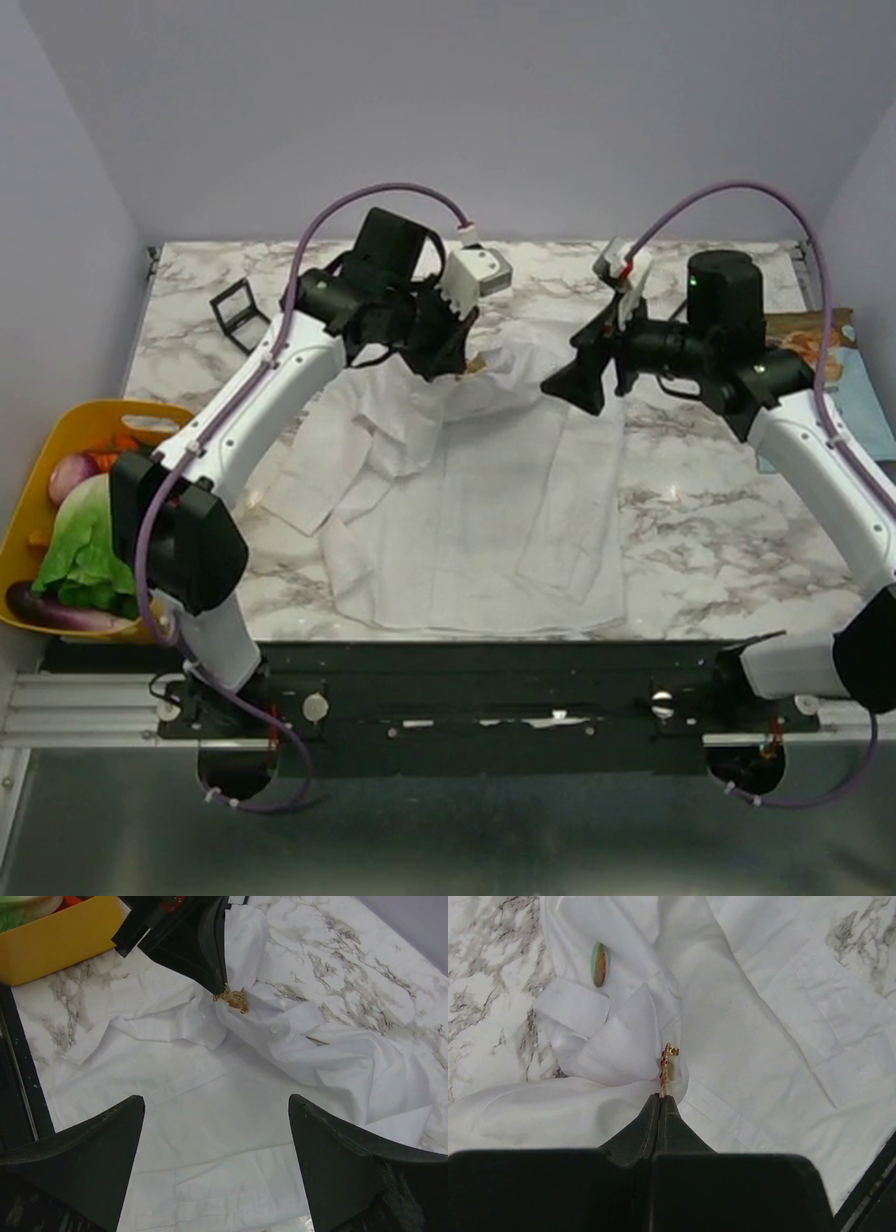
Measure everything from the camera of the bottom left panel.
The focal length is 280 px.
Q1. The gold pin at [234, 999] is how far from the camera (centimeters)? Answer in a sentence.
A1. Measured from the camera, the gold pin at [234, 999] is 27.4 cm away.

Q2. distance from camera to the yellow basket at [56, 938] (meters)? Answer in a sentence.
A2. The distance between the lens and the yellow basket at [56, 938] is 0.479 m.

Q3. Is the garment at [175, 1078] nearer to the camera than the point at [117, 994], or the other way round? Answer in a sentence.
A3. Between the point at [117, 994] and the garment at [175, 1078], the one that comes first in depth is the garment at [175, 1078].

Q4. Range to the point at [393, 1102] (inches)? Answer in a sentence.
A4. Measured from the camera, the point at [393, 1102] is 15.8 in away.

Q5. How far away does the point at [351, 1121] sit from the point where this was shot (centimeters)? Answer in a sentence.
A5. Looking through the camera, the point at [351, 1121] is about 37.3 cm away.

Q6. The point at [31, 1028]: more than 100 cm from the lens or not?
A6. no

